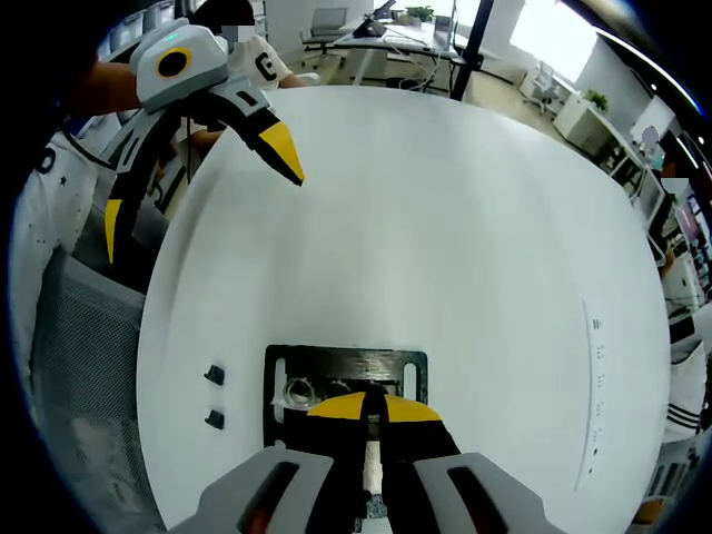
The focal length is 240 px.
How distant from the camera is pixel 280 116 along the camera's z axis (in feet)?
1.041

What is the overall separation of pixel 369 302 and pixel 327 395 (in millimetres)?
97

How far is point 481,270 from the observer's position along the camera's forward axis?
0.231 meters

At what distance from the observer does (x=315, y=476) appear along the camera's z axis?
44 mm

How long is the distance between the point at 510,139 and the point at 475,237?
0.305 meters

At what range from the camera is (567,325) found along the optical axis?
0.215m

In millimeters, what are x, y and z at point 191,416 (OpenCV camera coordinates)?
(-173, 134, 155)

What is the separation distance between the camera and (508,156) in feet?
1.052

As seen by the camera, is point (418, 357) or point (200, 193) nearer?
point (418, 357)

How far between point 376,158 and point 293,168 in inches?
7.10

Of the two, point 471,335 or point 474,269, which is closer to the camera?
point 471,335

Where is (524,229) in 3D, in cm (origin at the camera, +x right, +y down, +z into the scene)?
(21.1, -6.9, 26.0)

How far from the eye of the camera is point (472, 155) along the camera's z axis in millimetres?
306

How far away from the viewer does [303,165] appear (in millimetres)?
270

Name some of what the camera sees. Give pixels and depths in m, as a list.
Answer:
- vials (302, 389): 0.137 m
- vise (346, 363): 0.148 m

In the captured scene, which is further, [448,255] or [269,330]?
[448,255]

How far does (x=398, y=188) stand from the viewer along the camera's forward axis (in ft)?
0.863

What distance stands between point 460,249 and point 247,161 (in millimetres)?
302
